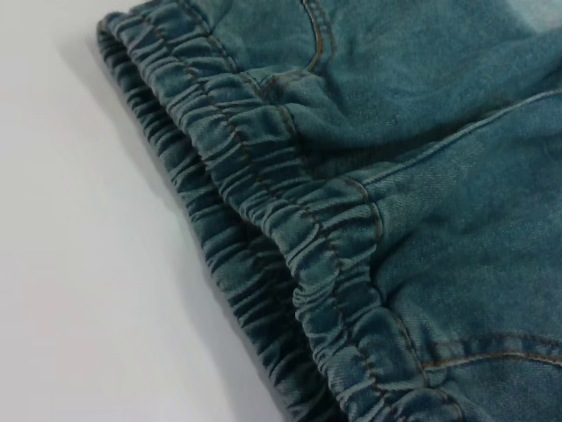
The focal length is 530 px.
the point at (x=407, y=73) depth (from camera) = 27.9 cm
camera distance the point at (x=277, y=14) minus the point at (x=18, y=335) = 9.5 cm
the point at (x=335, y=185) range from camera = 23.0 cm
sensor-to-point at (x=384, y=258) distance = 23.2 cm
